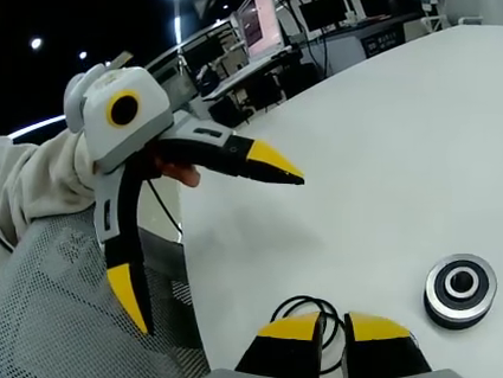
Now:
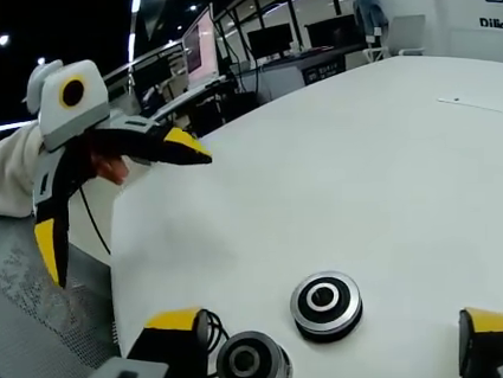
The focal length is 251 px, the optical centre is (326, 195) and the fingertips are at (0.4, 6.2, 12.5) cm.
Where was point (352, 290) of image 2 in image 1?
[489, 277]
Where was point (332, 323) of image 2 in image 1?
[469, 311]
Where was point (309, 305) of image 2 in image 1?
[447, 290]
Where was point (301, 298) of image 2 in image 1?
[438, 281]
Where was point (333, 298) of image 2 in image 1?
[472, 284]
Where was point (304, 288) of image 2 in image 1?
[441, 271]
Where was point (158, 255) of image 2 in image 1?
[234, 243]
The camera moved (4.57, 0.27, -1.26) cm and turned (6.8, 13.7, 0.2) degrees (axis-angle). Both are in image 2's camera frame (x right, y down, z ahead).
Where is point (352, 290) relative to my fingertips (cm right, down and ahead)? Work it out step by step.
In image 1: (489, 277)
Lens distortion: too large to triangulate
Estimated depth ≈ 13.5 cm
Right of the camera ≈ 1.5 cm
Down from the camera ≈ 5.4 cm
From the fingertips = (right, down, depth) − fingertips = (1.5, 5.4, 13.5) − (0.4, 6.2, 12.5) = (1.1, -0.8, 1.0) cm
Would the fingertips close on that exact spot? maybe
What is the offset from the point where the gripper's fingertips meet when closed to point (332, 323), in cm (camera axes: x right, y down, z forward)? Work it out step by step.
In image 1: (469, 311)
Lens distortion: too large to triangulate
Estimated depth ≈ 12.2 cm
Right of the camera ≈ 0.3 cm
Down from the camera ≈ 6.8 cm
From the fingertips = (right, down, depth) − fingertips = (0.3, 6.8, 12.2) − (0.4, 6.2, 12.5) = (-0.1, 0.6, -0.3) cm
Would the fingertips close on that exact spot? yes
